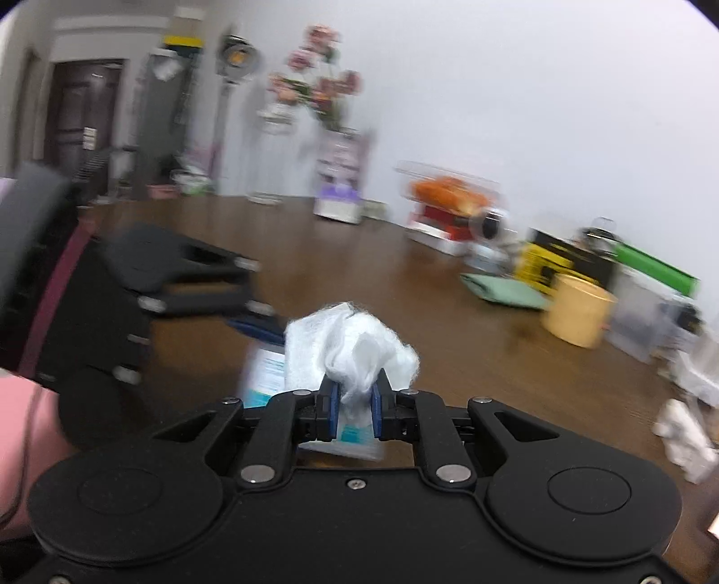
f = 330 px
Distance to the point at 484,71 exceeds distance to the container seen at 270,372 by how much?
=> 18.9 inches.
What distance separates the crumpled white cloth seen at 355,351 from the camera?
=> 5.2 inches.
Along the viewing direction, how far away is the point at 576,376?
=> 12.7 inches.
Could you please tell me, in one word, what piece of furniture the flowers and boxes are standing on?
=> Table
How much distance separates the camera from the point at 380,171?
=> 39.3 inches.
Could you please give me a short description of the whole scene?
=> A black gripper is holding a crumpled white tissue or cloth over a brown table, with another black mechanical device at the left. Along the far side of the table are a vase of pinkish flowers, a clear container with orange contents, a folded green cloth, a yellowish cup and various boxes. Behind them is a pale wall, and a dark door can be seen in the background at the left.
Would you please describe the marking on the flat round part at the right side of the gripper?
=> It is marked with a thin oval outline on its plain black surface.
